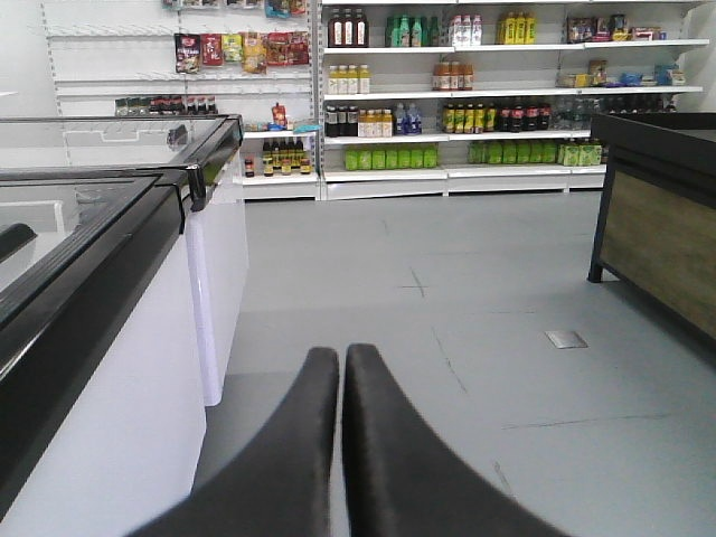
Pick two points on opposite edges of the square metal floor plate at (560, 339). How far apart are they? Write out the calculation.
Real size: about 12.6 cm
Edges: (548, 339), (583, 339)
Size in the image = 583 - 548 = 35 px
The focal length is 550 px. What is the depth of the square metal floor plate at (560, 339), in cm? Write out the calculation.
Depth = focal length * real size / size in the image = 550 * 12.6 / 35 = 198.0 cm
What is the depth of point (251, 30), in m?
3.838
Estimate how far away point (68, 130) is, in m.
1.447
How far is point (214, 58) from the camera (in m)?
3.850
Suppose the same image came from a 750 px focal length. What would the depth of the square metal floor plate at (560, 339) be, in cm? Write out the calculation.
Depth = focal length * real size / size in the image = 750 * 12.6 / 35 = 270.0 cm
